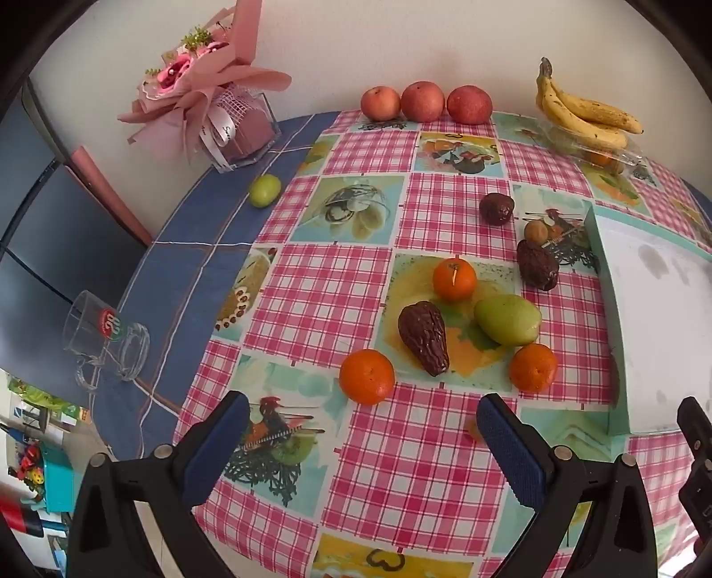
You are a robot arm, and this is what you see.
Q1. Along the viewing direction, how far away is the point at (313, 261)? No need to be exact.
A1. Estimated at 11 in.

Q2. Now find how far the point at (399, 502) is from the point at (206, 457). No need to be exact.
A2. It's about 6 in.

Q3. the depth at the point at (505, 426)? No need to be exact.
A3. Approximately 3 in.

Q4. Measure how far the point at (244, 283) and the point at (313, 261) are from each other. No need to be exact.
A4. Approximately 3 in.

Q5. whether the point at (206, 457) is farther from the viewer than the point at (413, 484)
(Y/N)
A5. N

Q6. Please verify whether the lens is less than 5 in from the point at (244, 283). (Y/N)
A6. N

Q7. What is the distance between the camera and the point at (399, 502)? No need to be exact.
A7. The depth is 6 in.

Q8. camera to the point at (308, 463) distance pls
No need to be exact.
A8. 7 in.

